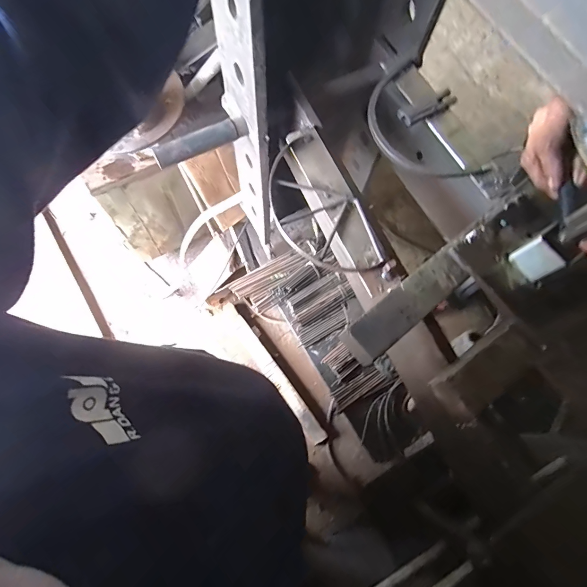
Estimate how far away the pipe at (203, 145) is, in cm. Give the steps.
Edges: (154, 159), (246, 124)
Physical size ≈ 16.0 cm
Size in the image = √((246 - 154)² + (159 - 124)²) = 98 px
Focal length ≈ 350 px
Depth = focal length · physical size / size in the image = 350 · 16.0 / 98 = 57.1 cm
